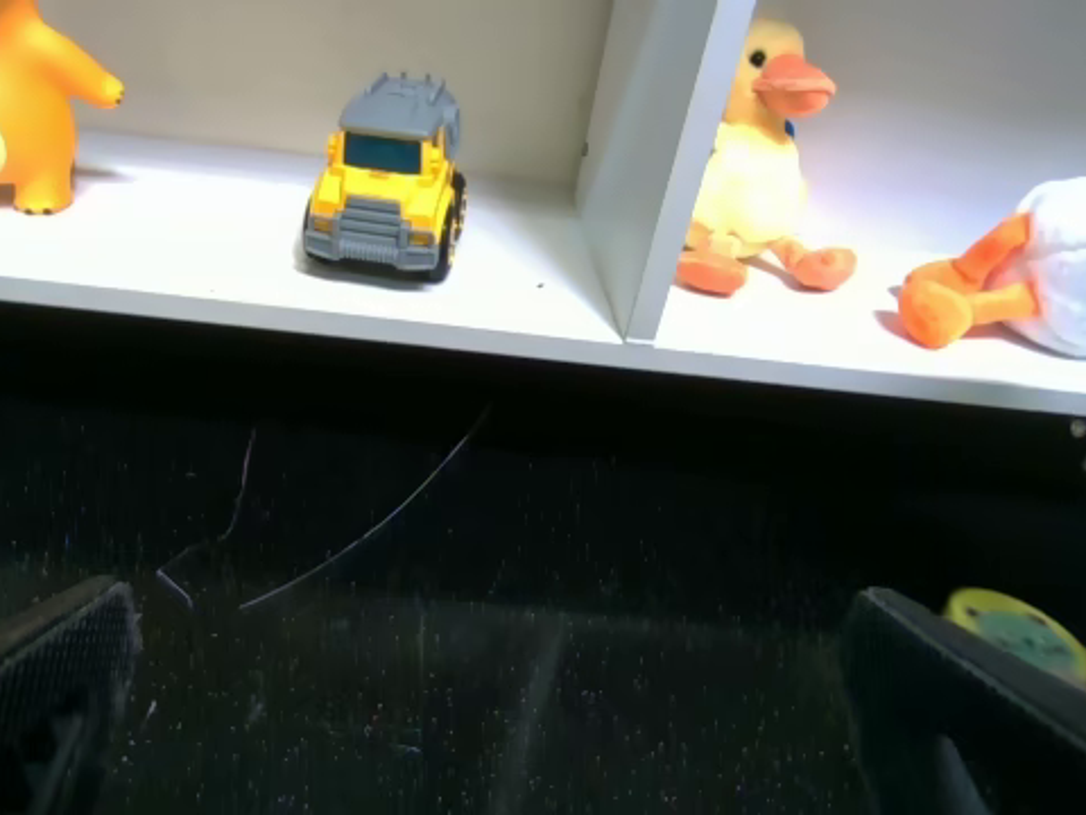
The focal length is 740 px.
Imagine someone sliding the yellow plush duck seen at x=754, y=189 over to the yellow truck seen at x=385, y=202. Right or left, in the image?
left
Considering the gripper fingers open to 3 centimetres, is the yellow truck seen at x=385, y=202 too wide to fit between them?
Yes.
